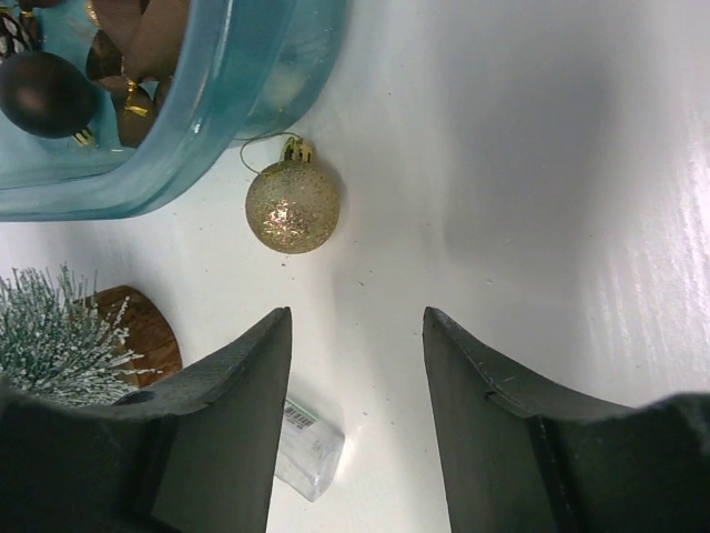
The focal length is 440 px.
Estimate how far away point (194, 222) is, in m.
0.242
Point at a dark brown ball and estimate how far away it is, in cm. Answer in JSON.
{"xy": [48, 99], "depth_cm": 23.4}
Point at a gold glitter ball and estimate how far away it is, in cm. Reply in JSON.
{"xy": [292, 199], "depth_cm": 16.4}
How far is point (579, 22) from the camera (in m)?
0.126
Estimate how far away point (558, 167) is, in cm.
13.6
